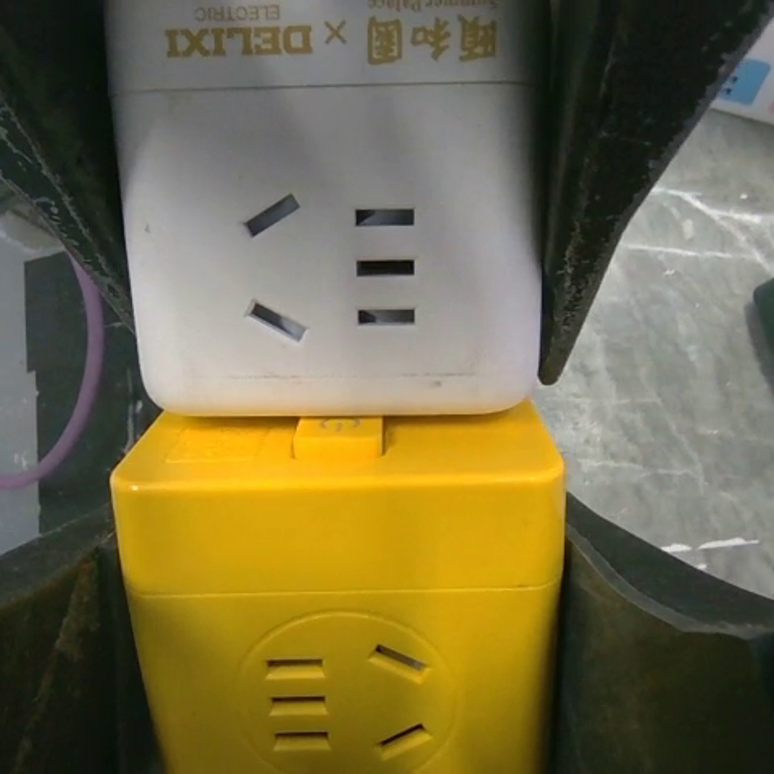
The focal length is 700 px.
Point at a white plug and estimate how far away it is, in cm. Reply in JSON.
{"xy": [324, 116], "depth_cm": 8.7}
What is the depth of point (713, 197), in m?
0.329
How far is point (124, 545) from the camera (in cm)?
9.1
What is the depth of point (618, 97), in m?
0.071
